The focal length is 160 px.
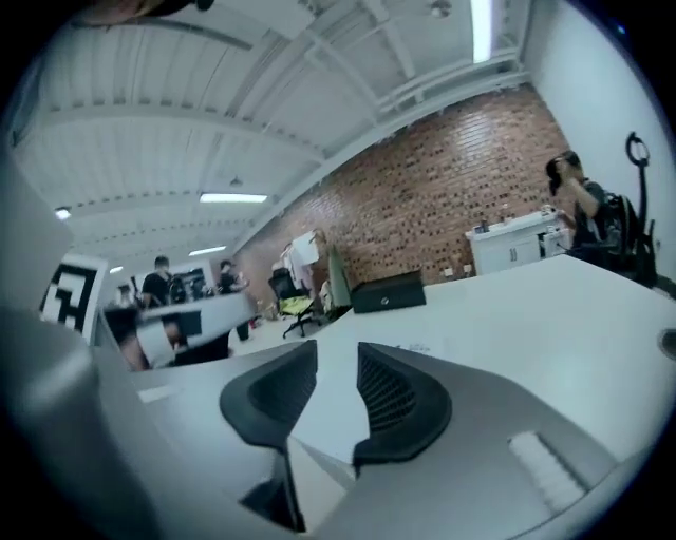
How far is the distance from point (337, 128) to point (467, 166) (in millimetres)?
1858

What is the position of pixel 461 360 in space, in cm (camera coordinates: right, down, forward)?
(16.6, 12.9, 16.7)

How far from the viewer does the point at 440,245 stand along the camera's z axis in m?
1.792

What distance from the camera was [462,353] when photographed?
6.97 inches

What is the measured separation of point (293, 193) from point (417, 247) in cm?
258.3

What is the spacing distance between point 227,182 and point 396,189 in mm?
2821

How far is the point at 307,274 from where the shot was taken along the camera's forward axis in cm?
286.8

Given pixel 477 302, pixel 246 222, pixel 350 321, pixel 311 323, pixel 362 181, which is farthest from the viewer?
pixel 246 222

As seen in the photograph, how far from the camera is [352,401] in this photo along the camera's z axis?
182 millimetres

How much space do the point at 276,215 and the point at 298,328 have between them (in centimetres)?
258.2

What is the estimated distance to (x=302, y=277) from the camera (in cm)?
268.4

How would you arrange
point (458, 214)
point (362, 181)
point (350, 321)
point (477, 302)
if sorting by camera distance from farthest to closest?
point (362, 181) → point (458, 214) → point (350, 321) → point (477, 302)

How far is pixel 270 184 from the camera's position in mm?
2902

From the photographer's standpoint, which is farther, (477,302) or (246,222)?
(246,222)

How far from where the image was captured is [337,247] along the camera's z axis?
2722 millimetres

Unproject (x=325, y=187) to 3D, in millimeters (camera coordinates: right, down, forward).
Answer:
(-228, -1373, 2604)

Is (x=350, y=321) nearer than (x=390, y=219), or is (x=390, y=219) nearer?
(x=350, y=321)

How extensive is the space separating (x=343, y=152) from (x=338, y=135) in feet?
0.965

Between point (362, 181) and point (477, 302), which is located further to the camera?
point (362, 181)

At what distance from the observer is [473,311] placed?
0.270 m

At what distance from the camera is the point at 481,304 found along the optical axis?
283 mm

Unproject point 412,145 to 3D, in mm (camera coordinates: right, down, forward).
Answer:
(959, -1584, 1681)

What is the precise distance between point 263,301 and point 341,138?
4788 millimetres
